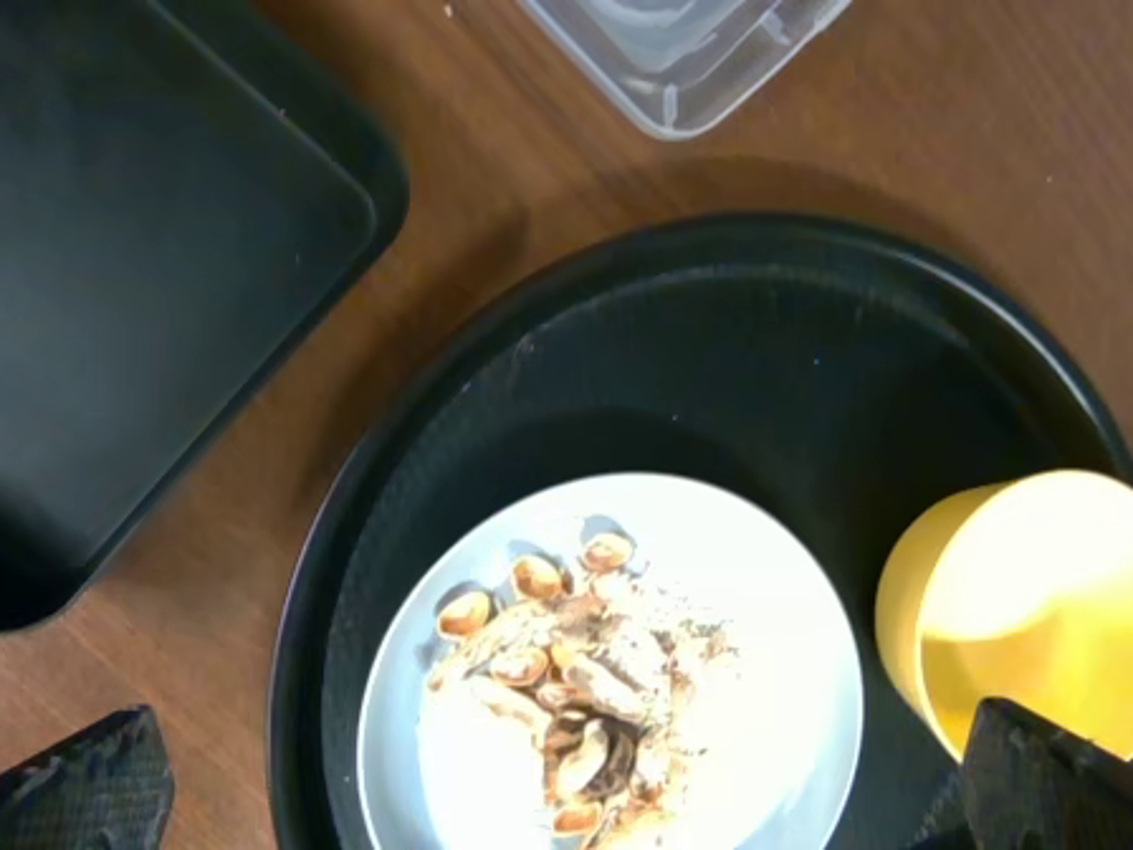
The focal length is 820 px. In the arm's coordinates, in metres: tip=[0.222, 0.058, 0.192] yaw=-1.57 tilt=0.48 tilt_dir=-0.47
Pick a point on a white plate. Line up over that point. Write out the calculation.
White plate: at (461, 846)
Spot straight below the gripper: (438, 534)
Gap right in the image ≈ 0.008 m
Gap up in the image ≈ -0.114 m
Image right, in the arm's axes = (cos(yaw), sin(yaw)) = (cos(-1.57), sin(-1.57)) = (0.001, -1.000)
Image up, in the arm's axes = (-sin(yaw), cos(yaw)) = (1.000, 0.001)
Move = gap right * image right + gap up * image up = 0.008 * (0.001, -1.000) + (-0.114) * (1.000, 0.001) = (-0.114, -0.008) m
Target = tip + move = (0.222, 0.058) + (-0.114, -0.008) = (0.108, 0.050) m
Length of the move = sqrt((-0.114)^2 + (-0.008)^2) = 0.114 m
Lined up already (within 0.02 m)? 0.114 >= 0.02, so no
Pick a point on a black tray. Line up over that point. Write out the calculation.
Black tray: at (770, 355)
Spot straight below the gripper: (438, 534)
Gap right in the image ≈ 0.127 m
Gap up in the image ≈ 0.067 m
Image right, in the arm's axes = (cos(yaw), sin(yaw)) = (cos(-1.57), sin(-1.57)) = (0.001, -1.000)
Image up, in the arm's axes = (-sin(yaw), cos(yaw)) = (1.000, 0.001)
Move = gap right * image right + gap up * image up = 0.127 * (0.001, -1.000) + 0.067 * (1.000, 0.001) = (0.067, -0.127) m
Target = tip + move = (0.222, 0.058) + (0.067, -0.127) = (0.289, -0.069) m
Length of the move = sqrt(0.067^2 + (-0.127)^2) = 0.144 m
Lined up already (within 0.02 m)? 0.144 >= 0.02, so no
